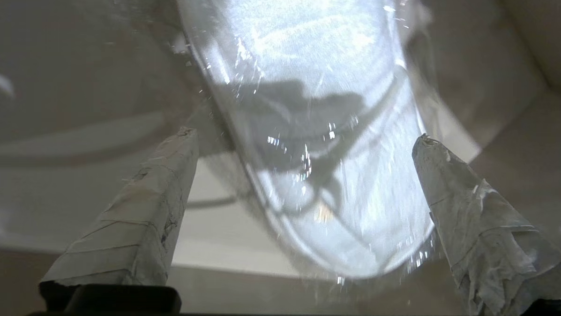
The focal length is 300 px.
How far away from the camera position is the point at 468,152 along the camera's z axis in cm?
26.6

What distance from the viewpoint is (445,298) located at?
0.264m

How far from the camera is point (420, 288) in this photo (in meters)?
0.283

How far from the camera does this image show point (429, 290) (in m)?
0.277
